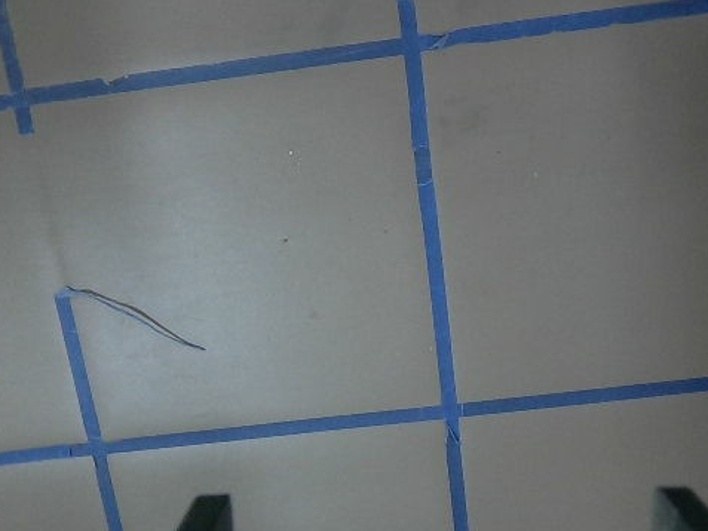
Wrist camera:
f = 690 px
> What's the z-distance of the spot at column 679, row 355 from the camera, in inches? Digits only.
17.6
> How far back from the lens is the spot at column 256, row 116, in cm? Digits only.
43.2
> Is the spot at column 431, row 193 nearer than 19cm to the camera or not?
no
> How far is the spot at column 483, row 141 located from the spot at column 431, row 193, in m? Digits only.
0.045
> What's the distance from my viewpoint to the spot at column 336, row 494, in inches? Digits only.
19.2
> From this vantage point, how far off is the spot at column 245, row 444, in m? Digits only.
0.483
